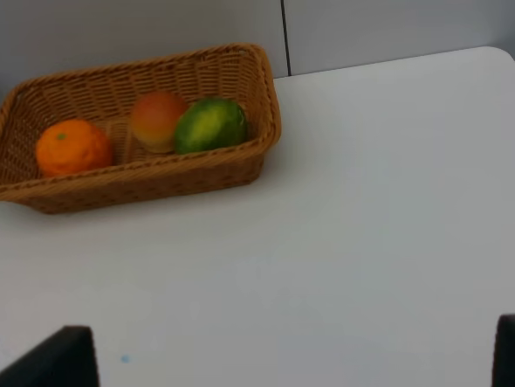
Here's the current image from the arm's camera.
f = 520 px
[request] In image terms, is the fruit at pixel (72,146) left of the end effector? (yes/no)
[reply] Yes.
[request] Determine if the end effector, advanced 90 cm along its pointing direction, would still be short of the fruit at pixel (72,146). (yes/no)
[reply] No.
